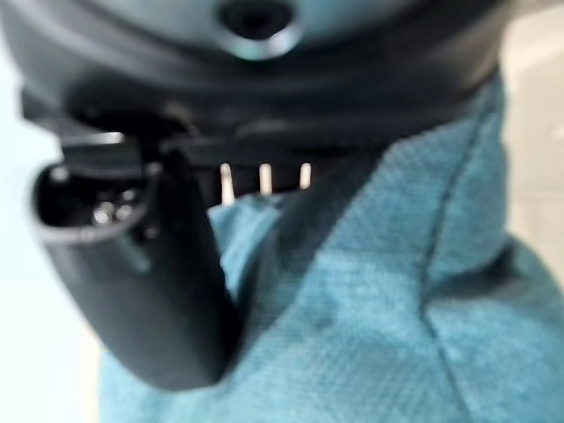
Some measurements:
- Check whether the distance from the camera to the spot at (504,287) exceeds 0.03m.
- yes
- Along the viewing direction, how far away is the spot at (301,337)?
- Estimated at 7.9cm.
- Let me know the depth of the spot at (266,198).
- The depth is 12.1cm.
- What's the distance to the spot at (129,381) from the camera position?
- That's 11.4cm.
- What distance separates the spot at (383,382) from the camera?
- I'd say 7.2cm.
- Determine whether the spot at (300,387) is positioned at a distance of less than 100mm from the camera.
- yes
